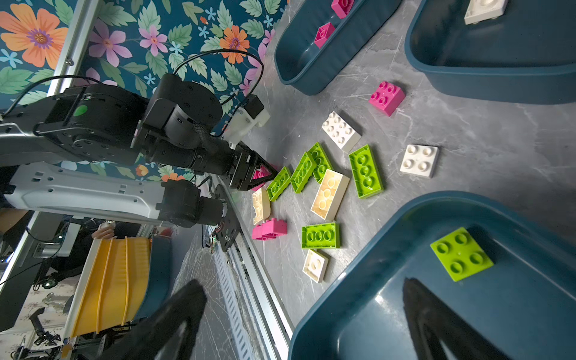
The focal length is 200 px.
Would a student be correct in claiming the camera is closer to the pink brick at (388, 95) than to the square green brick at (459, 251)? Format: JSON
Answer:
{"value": "no"}
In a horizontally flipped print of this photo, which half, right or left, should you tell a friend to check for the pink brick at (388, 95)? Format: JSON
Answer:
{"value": "left"}
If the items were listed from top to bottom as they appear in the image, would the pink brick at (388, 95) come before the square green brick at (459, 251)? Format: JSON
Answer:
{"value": "yes"}
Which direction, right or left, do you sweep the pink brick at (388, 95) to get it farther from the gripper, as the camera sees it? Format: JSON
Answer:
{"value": "right"}
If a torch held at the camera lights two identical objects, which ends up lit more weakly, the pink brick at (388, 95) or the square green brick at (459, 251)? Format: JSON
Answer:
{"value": "the pink brick"}
